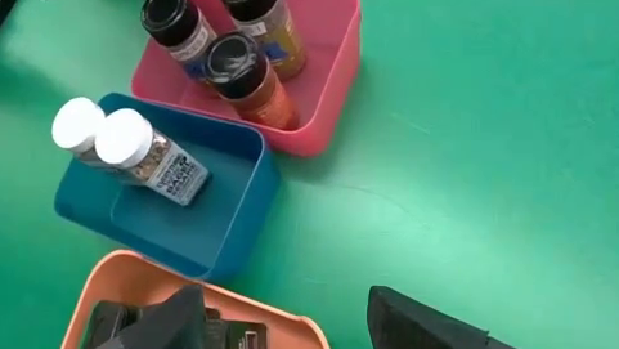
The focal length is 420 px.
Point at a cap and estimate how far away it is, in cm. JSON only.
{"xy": [125, 129], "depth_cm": 32.0}
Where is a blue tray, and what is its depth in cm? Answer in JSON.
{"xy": [197, 238], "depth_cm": 39.7}
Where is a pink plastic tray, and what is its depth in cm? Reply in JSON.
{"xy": [331, 34], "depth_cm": 36.9}
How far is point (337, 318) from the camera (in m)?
0.335
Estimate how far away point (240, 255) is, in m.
0.357
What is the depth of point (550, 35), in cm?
32.2
